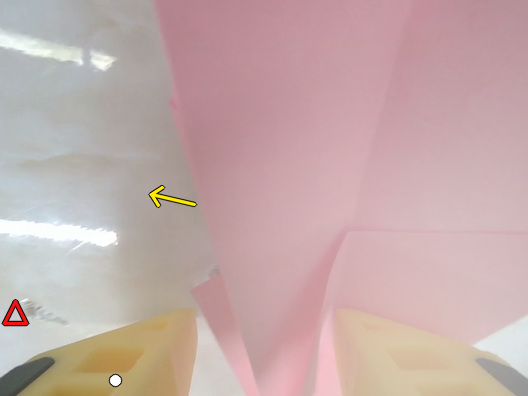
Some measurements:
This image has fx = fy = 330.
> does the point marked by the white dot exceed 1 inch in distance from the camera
yep
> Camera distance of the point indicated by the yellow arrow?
3.2 inches
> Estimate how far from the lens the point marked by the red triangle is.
3.5 inches
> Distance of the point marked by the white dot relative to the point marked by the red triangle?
2.2 inches
